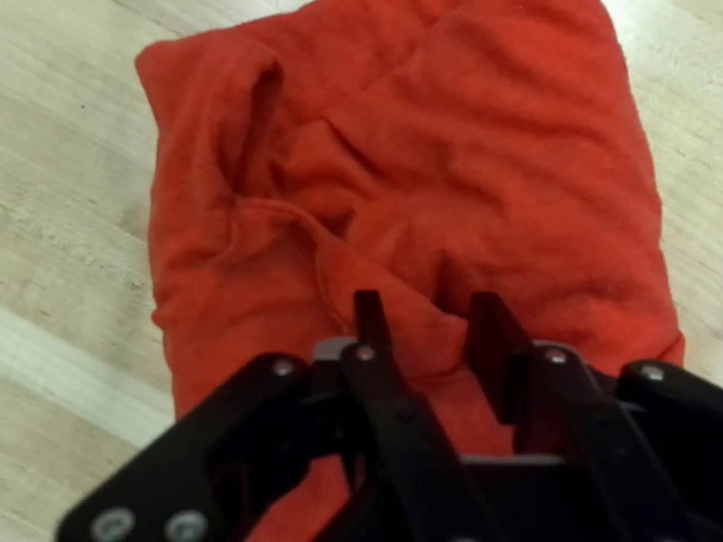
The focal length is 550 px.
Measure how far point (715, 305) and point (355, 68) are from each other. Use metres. About 0.177 m, straight-line.
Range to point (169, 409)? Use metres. Estimated at 0.231 m.
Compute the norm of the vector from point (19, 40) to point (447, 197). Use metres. Estimated: 0.181 m.
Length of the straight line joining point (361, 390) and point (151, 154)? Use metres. Roughly 0.159 m in a straight line.
